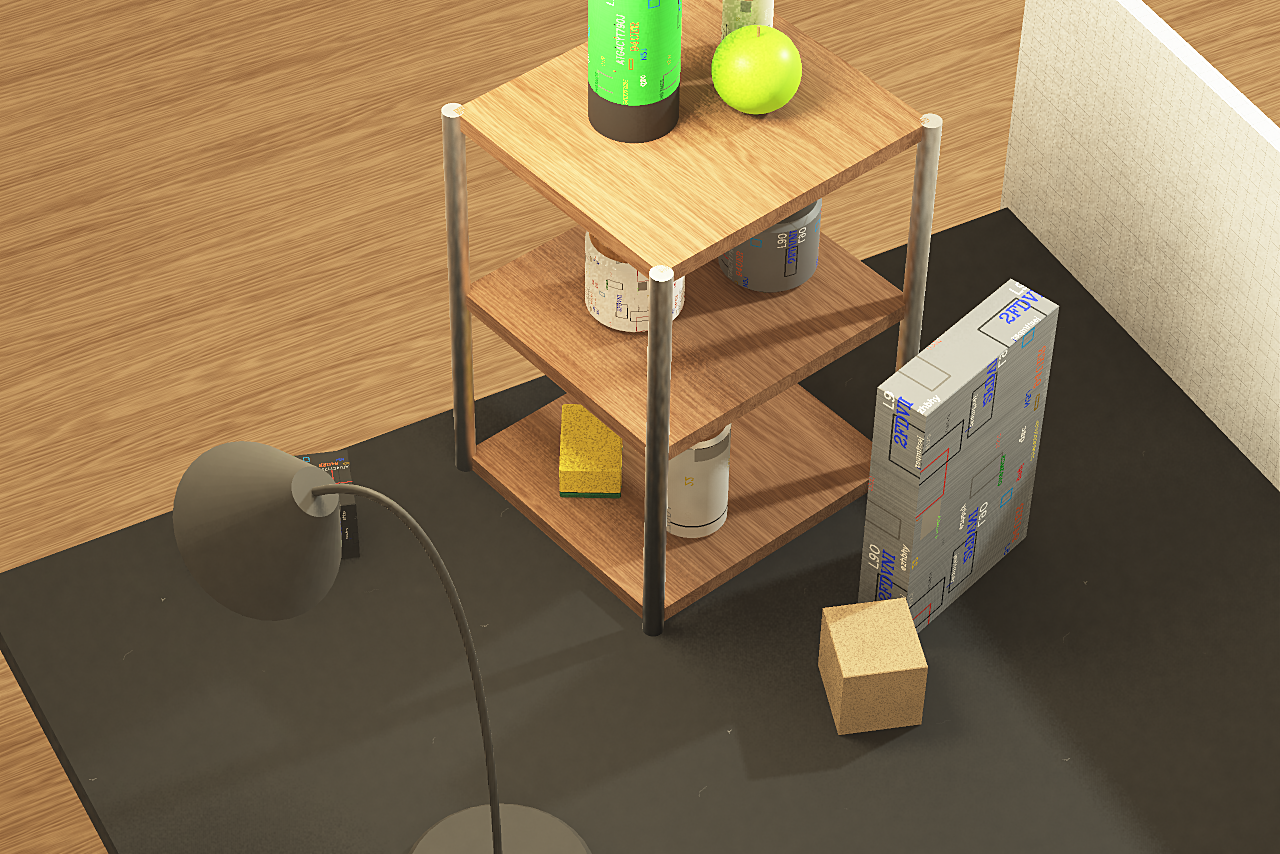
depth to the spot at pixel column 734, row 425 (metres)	2.9
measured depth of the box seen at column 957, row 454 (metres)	2.6
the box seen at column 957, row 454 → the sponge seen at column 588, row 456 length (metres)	0.4
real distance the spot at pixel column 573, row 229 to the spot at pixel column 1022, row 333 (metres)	0.4
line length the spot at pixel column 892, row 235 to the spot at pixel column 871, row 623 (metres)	1.7
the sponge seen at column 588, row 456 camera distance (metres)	2.8
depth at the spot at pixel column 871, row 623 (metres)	2.7
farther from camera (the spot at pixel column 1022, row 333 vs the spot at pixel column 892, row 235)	spot at pixel column 892, row 235
